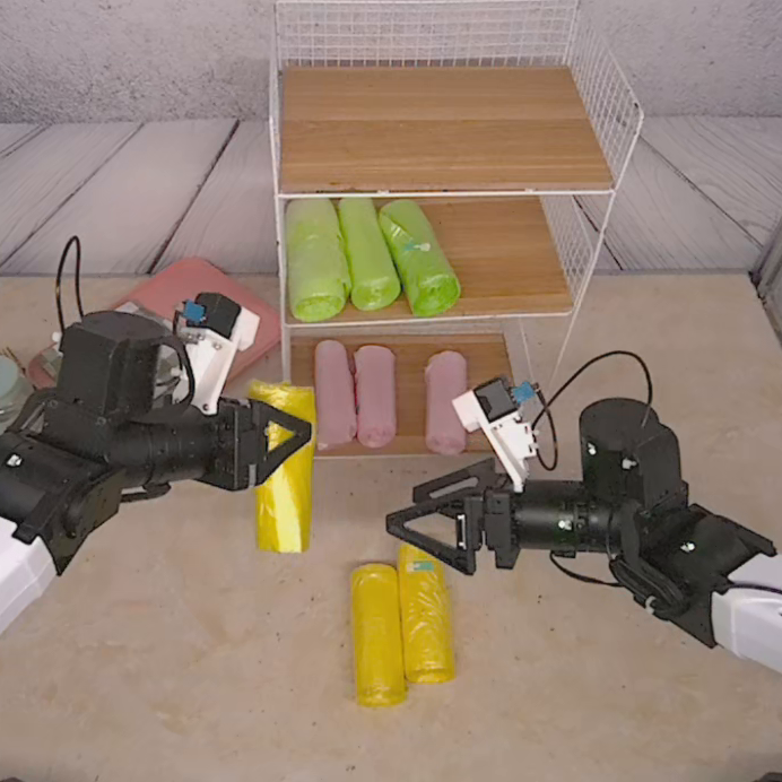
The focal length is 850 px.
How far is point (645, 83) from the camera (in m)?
1.045
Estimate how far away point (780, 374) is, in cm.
113.0
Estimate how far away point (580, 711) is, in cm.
84.8
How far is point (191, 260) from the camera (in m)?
1.248
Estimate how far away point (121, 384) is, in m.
0.567
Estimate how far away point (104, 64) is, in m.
1.027
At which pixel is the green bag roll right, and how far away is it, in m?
(374, 284), 0.839 m
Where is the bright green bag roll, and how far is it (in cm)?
(432, 288), 83.8 cm
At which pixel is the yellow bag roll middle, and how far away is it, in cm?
(378, 632), 85.6 cm
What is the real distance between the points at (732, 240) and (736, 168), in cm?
13.2
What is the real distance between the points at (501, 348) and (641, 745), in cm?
50.2
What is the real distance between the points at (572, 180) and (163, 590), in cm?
59.8
